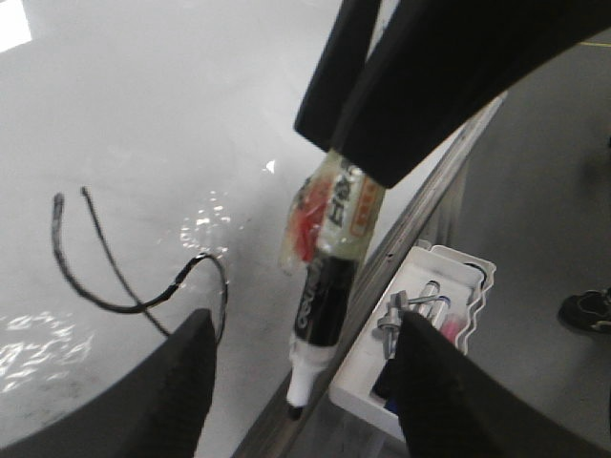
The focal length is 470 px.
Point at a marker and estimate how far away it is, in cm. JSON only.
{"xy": [355, 200], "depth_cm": 12.7}
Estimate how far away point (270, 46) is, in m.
0.302
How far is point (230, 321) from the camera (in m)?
0.213
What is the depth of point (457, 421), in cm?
7.5
